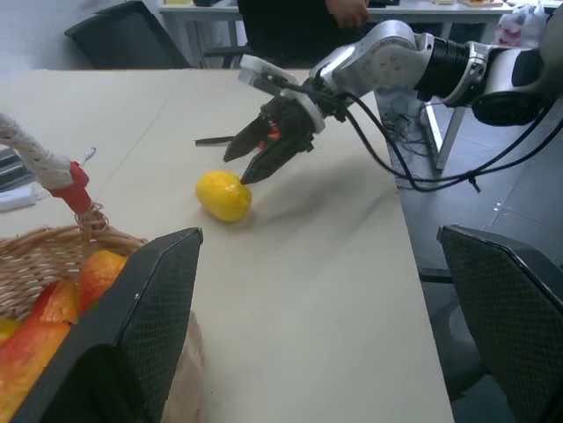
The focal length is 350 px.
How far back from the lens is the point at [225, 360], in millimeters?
Roughly 286 millimeters.

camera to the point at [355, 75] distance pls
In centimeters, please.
Estimated at 36.9 centimeters.

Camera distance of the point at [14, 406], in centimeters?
About 19.1 centimeters.

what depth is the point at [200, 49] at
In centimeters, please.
Somewhere near 137.7 centimeters.

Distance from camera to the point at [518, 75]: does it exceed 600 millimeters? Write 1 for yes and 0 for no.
0

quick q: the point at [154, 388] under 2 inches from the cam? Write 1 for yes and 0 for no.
0

